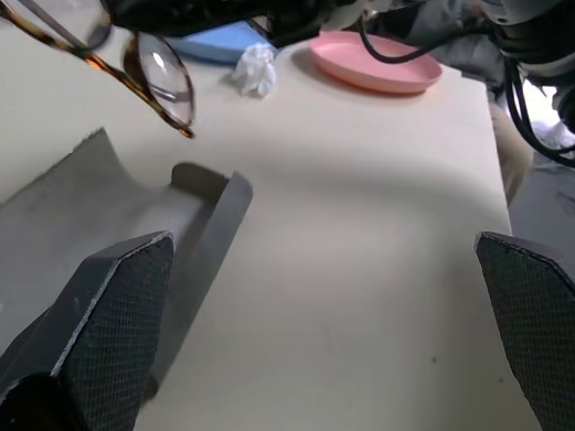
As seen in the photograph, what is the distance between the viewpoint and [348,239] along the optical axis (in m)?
0.311

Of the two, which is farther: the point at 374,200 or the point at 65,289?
the point at 374,200

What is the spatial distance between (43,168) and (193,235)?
0.126 m

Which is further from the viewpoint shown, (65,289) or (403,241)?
(403,241)

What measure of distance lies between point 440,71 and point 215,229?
0.491 meters

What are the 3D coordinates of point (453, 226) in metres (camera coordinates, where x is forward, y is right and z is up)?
(0.346, 0.131, -0.009)

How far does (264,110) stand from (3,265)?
29.5cm

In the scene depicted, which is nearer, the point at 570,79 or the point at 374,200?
the point at 570,79

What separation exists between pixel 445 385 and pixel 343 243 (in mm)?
113

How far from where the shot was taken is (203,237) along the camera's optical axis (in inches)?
9.99

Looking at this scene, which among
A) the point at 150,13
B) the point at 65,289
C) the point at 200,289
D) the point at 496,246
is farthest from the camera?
the point at 200,289

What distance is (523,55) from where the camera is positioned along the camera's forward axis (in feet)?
0.930

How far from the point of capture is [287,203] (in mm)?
332

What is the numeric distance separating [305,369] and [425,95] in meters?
0.480

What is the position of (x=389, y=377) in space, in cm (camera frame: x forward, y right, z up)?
(22.7, 5.3, -8.4)

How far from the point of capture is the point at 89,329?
2.48 inches

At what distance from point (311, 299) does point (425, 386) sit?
77 millimetres

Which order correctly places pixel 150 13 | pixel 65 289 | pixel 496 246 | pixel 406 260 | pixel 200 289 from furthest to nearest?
pixel 406 260 > pixel 200 289 > pixel 150 13 > pixel 496 246 > pixel 65 289

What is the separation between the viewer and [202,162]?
355 millimetres

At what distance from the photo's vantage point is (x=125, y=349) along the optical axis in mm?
73

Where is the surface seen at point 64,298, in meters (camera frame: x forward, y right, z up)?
(0.067, -0.035, -0.013)

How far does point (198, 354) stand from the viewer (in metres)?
0.217

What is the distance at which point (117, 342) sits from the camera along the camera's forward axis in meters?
0.071
